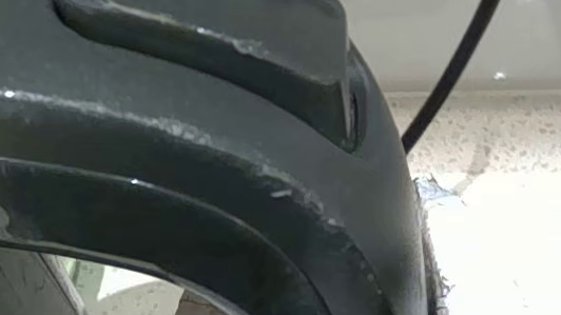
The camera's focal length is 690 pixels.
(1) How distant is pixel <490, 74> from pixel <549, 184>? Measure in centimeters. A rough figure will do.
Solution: The distance is about 7 cm.
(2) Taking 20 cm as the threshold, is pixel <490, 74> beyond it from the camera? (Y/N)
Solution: Y
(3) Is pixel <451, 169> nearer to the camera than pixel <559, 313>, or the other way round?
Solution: Pixel <559, 313> is closer.
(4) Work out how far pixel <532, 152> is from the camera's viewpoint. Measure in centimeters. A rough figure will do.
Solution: The depth is 36 cm.
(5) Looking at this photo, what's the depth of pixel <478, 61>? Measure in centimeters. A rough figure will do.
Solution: 34 cm, roughly.
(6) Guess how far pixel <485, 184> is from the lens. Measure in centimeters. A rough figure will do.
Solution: About 36 cm.
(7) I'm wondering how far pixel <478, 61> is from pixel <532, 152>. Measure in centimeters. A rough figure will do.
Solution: Just about 6 cm.
